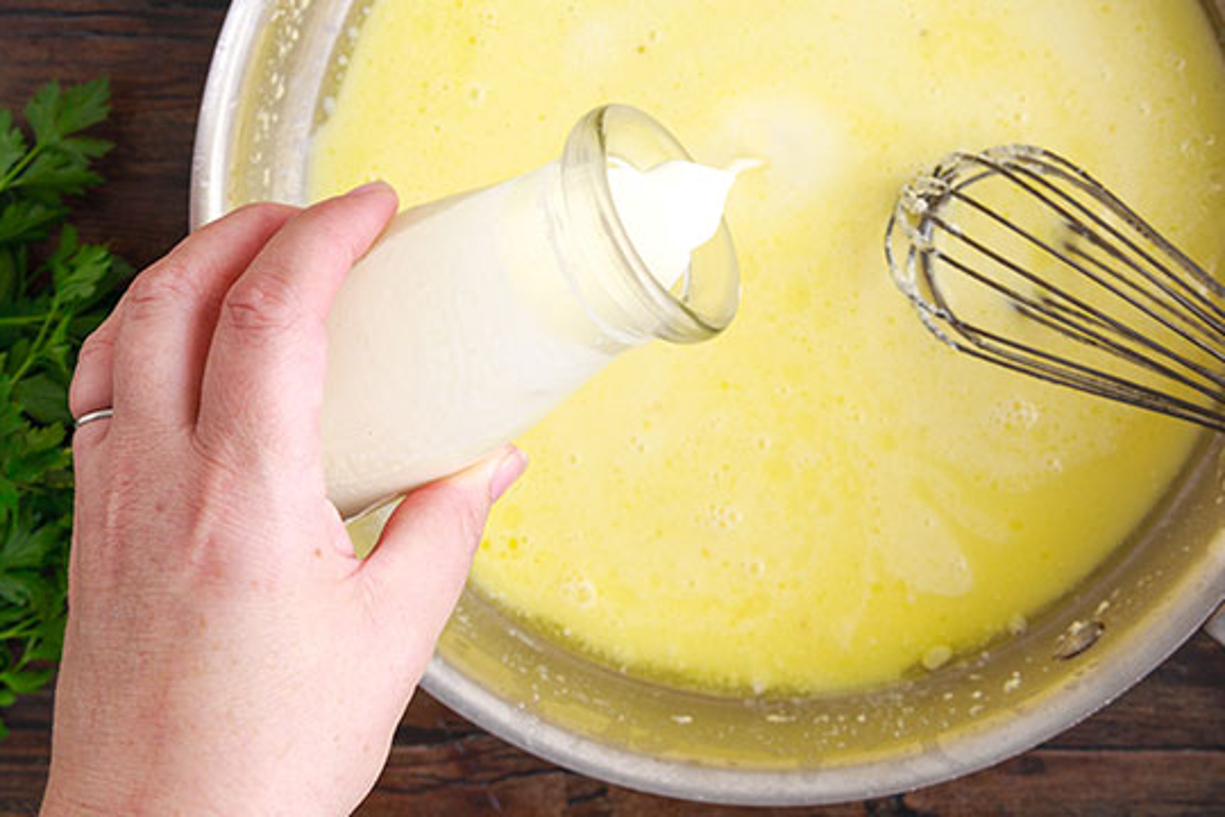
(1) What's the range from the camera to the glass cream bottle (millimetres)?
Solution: About 325 mm from the camera.
